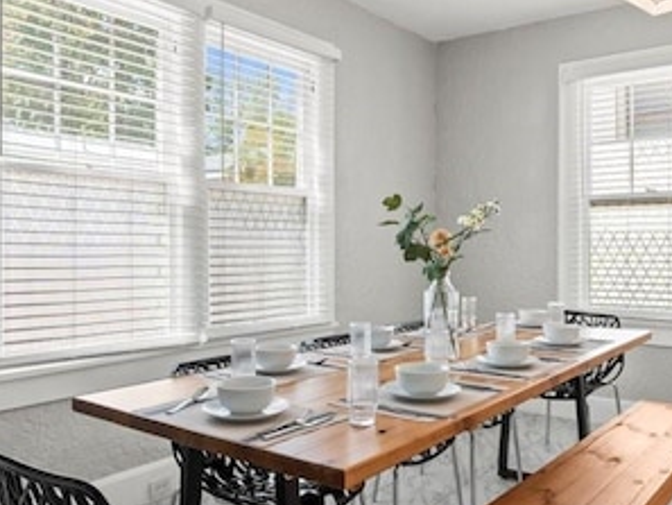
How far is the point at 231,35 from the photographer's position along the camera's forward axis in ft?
11.5

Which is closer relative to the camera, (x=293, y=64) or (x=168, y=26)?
(x=168, y=26)

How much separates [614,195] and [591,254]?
0.41m

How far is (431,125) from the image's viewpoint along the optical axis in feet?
16.7

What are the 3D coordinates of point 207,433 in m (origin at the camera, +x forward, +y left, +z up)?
(1.50, 0.28, -0.40)

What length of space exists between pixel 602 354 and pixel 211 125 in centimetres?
211

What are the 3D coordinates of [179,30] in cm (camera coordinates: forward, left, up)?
(323, 74, 106)

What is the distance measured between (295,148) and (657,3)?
7.30ft

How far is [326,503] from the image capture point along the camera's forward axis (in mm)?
2126

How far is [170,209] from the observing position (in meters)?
3.21

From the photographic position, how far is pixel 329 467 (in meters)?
1.27

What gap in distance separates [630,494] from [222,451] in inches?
50.5

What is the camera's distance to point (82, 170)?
9.27ft

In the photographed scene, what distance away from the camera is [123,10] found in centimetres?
300

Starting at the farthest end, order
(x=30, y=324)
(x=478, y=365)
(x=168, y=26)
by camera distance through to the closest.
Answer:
(x=168, y=26)
(x=30, y=324)
(x=478, y=365)

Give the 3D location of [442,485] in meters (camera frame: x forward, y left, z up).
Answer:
(3.35, -0.53, -1.15)

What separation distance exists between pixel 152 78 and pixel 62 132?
0.54m

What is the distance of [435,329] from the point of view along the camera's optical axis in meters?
2.43

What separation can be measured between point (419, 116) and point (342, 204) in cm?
114

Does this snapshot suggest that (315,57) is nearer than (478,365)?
No

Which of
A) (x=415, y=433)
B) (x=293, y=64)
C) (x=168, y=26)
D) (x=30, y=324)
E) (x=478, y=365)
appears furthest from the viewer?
(x=293, y=64)

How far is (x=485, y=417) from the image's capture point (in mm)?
1686
